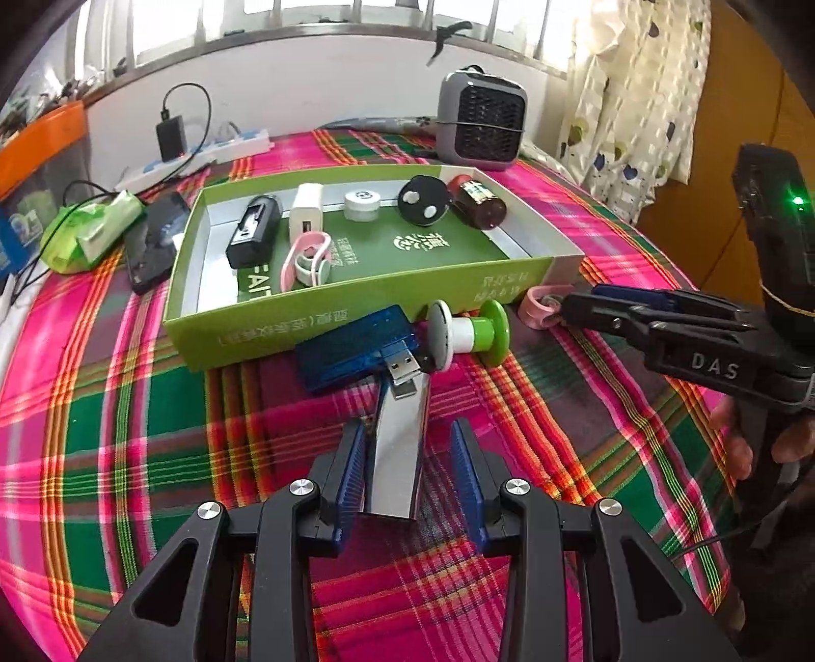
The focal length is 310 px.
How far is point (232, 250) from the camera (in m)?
0.16
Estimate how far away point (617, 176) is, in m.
0.64
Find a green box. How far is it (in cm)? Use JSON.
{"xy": [222, 315], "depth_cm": 10.9}
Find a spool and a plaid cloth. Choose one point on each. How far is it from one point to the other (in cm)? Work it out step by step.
Spool: at (485, 334), depth ≈ 13.8 cm
Plaid cloth: at (193, 435), depth ≈ 11.6 cm
Difference in the image plane ≈ 14.1 cm
Depth difference = 13.8 − 11.6 = 2.2 cm
Distance = √(difference in the image plane² + depth difference²) = √(14.1² + 2.2²) = 14.3 cm
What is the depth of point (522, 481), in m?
0.08
